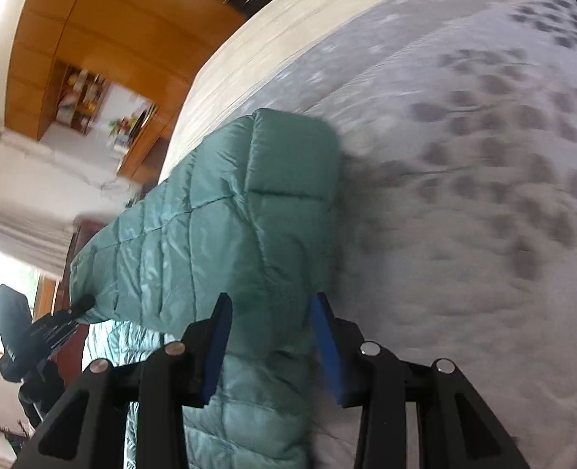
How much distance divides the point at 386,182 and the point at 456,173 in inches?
1.99

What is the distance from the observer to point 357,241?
16.9 cm

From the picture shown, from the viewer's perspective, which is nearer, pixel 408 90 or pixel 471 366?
pixel 471 366

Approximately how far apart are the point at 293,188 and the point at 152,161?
9.555 feet

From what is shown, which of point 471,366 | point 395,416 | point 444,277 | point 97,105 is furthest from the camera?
point 97,105

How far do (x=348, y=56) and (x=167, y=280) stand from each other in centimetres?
29.1

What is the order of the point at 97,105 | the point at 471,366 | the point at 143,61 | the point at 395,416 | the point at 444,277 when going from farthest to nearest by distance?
the point at 97,105, the point at 143,61, the point at 444,277, the point at 471,366, the point at 395,416

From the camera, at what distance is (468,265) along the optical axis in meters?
0.114

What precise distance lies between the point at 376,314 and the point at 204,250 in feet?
0.363

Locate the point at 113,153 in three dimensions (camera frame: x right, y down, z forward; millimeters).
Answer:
(-2161, -1040, 2583)

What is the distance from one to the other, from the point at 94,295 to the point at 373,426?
29.9 centimetres

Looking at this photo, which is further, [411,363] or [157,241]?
[157,241]

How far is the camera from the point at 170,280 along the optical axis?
0.554 ft

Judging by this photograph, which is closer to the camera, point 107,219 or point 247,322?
point 247,322

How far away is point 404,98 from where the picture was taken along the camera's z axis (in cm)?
17.2

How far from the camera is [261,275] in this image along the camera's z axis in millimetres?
135

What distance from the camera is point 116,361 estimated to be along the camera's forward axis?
0.366 metres

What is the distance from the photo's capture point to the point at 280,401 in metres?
0.137

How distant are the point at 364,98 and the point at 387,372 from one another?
21.6cm

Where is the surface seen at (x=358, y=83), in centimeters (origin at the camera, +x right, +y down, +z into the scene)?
(7.0, -14.5, 21.3)

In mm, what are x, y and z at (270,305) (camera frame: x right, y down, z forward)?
(-9, 38, 135)

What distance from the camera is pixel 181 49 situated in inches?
58.65

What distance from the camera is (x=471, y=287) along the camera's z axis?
10.9cm
